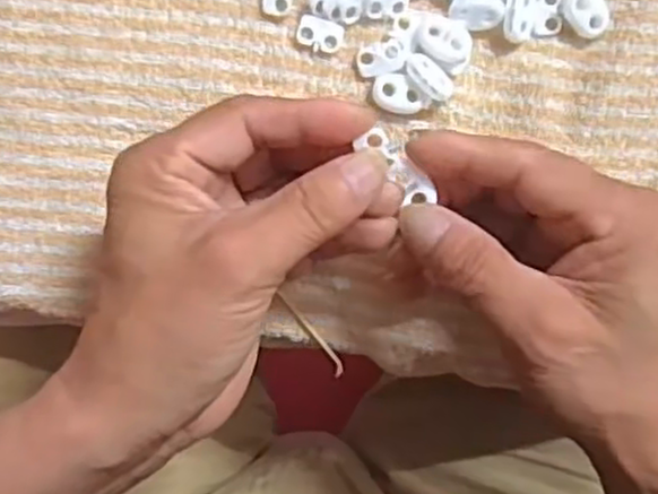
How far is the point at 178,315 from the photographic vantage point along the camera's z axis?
255 millimetres

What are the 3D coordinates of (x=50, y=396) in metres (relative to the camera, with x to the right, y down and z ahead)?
(-0.090, 0.048, 0.264)

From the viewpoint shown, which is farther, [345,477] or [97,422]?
[345,477]

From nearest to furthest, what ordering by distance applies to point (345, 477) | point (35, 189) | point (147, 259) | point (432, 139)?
point (147, 259) → point (432, 139) → point (35, 189) → point (345, 477)

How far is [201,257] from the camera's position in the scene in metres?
0.26

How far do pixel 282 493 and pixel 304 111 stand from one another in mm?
213

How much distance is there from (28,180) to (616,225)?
22.2cm

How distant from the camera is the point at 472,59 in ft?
1.14

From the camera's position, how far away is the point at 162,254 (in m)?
0.26

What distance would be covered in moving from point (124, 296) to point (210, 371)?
0.119ft

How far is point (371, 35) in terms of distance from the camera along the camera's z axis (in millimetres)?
338

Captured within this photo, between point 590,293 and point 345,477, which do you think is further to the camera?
point 345,477

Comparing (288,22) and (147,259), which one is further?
(288,22)

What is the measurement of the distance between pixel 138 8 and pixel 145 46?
1.5 cm

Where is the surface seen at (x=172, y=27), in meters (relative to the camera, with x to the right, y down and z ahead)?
(-0.063, -0.088, 0.331)

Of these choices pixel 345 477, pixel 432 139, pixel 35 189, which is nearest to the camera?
pixel 432 139

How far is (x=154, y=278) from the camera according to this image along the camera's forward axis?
258 millimetres

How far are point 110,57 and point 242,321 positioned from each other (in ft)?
0.45

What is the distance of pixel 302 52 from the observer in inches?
13.25

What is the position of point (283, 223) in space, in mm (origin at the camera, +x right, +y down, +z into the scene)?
(-14, -7, 261)

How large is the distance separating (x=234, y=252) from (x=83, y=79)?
0.404 ft

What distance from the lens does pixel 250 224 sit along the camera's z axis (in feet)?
0.85

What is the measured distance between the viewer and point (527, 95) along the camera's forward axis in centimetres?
34.7
